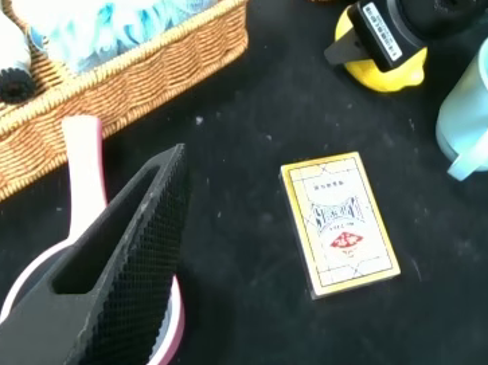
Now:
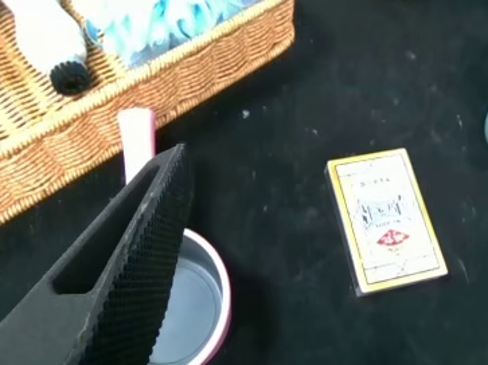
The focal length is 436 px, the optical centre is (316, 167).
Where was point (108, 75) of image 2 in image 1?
[54, 83]
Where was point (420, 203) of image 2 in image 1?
[372, 205]
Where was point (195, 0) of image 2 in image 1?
[143, 6]
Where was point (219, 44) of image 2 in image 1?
[169, 51]
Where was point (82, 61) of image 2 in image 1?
[26, 68]
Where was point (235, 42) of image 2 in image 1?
[186, 48]
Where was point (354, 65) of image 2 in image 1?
[308, 70]
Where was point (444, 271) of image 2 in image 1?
[397, 271]
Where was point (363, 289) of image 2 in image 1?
[318, 291]
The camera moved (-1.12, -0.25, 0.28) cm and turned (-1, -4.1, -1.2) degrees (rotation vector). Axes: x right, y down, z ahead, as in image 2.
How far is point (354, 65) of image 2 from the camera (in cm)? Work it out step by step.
Same point in image 1: (308, 70)
Lens distortion: small
With the camera's turn undone = (308, 70) rotated by (1, 4.1, 1.2) degrees = (341, 62)
Parallax in x = 341 - 354 = -13 px
Pixels from centre = 341 - 316 = 25 px
Depth = (focal length * move right - pixels from centre * move ahead) / parallax = (436 * (-1.12) - 25 * 0.28) / (-13) = (-488.32 - 7) / (-13) = -495.32 / (-13) = 38.1 cm
